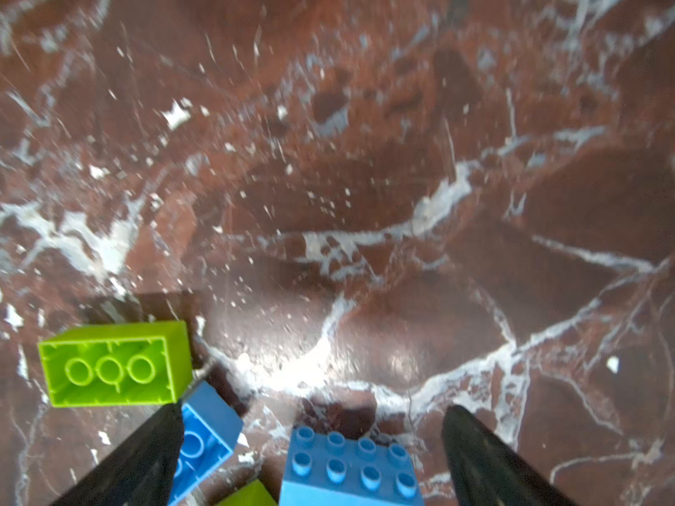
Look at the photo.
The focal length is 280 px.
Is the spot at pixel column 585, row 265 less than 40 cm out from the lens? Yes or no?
Yes.
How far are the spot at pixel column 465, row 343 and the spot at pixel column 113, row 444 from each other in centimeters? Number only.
20.6
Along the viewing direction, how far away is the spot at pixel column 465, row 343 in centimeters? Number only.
15.2
